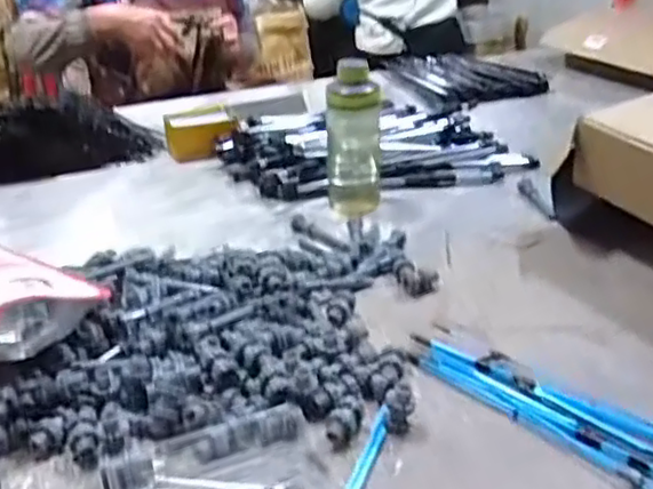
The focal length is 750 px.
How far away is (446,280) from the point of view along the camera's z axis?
2.622ft

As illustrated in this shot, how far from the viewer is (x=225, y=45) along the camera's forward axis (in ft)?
4.69

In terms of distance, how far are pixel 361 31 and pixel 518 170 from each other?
1223 mm

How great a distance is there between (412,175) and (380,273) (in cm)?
23.2

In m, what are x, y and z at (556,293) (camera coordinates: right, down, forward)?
(0.238, 0.049, 0.775)

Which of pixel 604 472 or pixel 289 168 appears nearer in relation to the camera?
pixel 604 472

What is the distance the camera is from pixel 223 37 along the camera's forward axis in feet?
4.65

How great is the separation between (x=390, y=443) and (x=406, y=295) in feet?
0.71

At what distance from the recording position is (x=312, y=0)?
2.17 m

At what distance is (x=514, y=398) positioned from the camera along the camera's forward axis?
0.62 metres

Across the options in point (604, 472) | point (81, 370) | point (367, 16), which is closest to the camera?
point (604, 472)

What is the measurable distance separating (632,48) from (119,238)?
3.118ft

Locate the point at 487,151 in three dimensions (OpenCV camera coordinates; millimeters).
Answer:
(225, -131, 1034)

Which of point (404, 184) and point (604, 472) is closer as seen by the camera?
point (604, 472)

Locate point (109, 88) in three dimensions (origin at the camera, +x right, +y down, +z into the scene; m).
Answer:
(-0.463, -0.334, 1.578)

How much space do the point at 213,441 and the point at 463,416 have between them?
7.90 inches

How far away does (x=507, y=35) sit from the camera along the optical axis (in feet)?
7.67

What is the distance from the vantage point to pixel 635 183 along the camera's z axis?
74.9 cm

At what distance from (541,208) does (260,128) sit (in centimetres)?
41.2

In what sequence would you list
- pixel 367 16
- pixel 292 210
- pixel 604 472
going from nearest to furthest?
pixel 604 472
pixel 292 210
pixel 367 16

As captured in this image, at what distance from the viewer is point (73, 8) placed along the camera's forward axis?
1.43 meters

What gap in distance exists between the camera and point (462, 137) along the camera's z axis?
1088mm

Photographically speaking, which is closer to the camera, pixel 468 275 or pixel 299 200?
pixel 468 275
